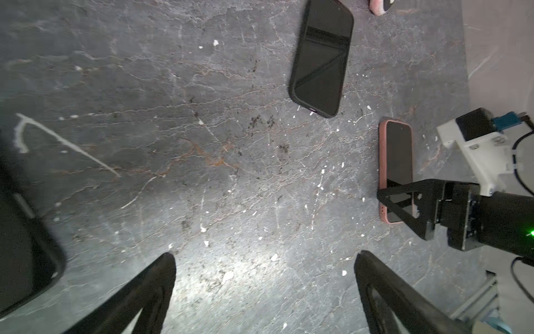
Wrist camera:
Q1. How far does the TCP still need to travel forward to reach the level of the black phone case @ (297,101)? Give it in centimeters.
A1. 16.5 cm

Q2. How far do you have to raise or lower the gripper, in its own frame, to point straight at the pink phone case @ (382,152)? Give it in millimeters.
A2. Down by 34 mm

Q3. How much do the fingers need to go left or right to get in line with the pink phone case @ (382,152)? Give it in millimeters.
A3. Right by 183 mm

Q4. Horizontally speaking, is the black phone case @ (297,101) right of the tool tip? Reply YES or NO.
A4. YES

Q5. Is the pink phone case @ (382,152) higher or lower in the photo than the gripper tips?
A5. Higher

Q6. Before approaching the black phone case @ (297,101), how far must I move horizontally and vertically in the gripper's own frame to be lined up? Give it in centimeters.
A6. Right by 4.0 cm, up by 4.5 cm

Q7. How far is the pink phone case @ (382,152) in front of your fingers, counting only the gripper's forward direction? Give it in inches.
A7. 7.8 in

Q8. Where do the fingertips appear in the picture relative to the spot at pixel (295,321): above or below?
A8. Above

